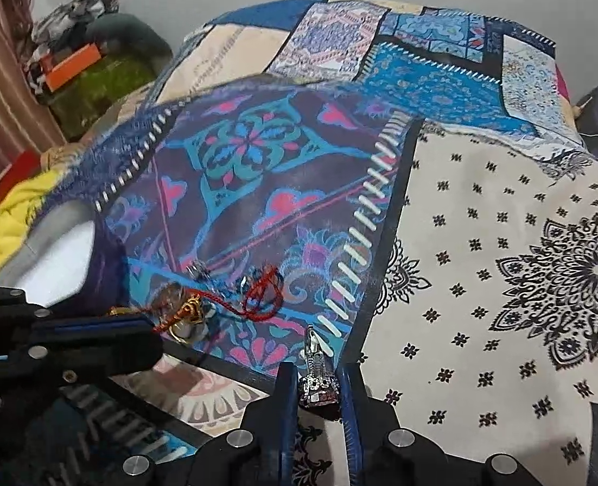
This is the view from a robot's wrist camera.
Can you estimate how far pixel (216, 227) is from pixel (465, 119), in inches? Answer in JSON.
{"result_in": 13.0}
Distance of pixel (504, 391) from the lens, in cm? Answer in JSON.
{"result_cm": 8.8}
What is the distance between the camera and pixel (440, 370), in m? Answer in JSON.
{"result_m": 0.115}
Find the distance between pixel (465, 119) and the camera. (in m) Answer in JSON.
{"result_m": 0.356}
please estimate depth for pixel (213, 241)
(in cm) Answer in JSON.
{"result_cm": 19.1}
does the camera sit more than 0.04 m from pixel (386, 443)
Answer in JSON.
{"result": true}
